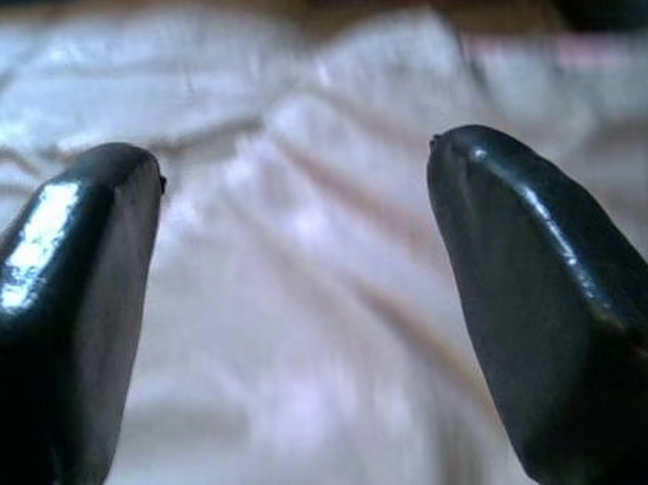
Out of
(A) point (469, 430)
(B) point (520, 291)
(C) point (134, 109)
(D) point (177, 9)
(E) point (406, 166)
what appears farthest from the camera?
(D) point (177, 9)

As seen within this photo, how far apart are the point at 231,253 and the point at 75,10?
73.4 centimetres

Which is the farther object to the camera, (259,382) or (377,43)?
(377,43)

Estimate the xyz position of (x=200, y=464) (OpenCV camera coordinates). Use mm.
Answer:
(-60, 107, 267)

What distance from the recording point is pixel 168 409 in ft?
0.960

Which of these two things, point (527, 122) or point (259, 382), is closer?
point (259, 382)

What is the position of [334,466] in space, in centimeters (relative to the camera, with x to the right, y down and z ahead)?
(0.4, 10.1, 25.3)

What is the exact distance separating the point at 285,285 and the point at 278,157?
0.135 metres

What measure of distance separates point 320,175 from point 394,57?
0.163m

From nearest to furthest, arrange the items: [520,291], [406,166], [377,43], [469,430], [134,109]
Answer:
[520,291], [469,430], [406,166], [377,43], [134,109]

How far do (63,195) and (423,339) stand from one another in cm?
24.0

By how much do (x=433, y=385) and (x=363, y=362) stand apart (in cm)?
3.8

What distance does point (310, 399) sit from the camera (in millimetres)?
281

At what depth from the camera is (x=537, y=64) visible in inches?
18.53

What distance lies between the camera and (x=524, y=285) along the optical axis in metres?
0.070

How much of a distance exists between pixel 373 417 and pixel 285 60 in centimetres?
57.3

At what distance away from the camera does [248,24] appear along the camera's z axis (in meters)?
0.802

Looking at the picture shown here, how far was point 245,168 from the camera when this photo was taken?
1.443 feet

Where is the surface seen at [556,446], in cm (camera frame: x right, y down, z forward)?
(2.7, 2.4, 6.8)

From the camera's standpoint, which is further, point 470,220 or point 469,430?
point 469,430

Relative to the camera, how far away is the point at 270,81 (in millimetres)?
705

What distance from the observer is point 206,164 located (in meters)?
0.616

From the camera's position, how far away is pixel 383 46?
0.521 meters
